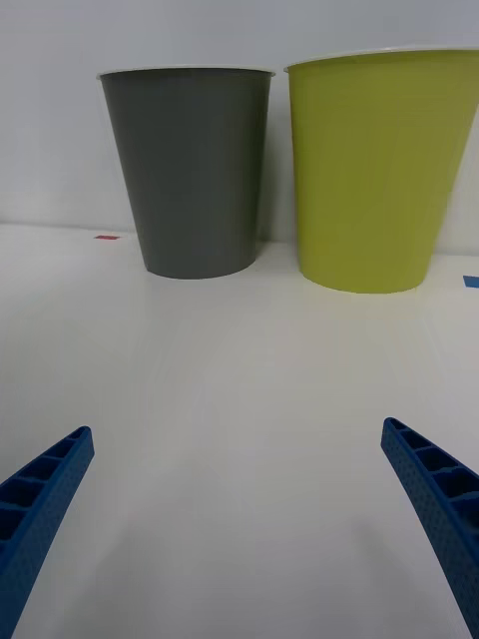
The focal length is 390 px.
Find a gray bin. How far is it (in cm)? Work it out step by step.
Location: (191, 171)
Opposite edges: (186, 68), (186, 279)
Apparent size = 279 − 68 = 211 px
Actual size ≈ 23.0 cm
Distance = focal length × actual size / apparent size = 390 × 23.0 / 211 = 42.5 cm
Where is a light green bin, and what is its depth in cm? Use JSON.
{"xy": [379, 171], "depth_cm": 37.9}
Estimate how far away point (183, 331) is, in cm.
37.9
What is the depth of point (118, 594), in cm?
17.1
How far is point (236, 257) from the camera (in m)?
0.512
